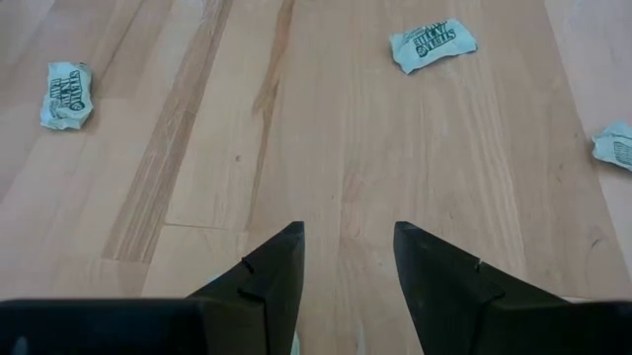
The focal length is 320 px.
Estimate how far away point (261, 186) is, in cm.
17.5
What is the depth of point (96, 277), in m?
0.156
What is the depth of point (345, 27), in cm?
22.8
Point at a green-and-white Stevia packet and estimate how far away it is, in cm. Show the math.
Position in the image: (66, 107)
Edge pixels: (44, 96), (89, 96)
Size in the image = 89 - 44 = 45 px
Physical size ≈ 2.8 cm
Distance from the camera = focal length * physical size / size in the image = 320 * 2.8 / 45 = 19.9 cm
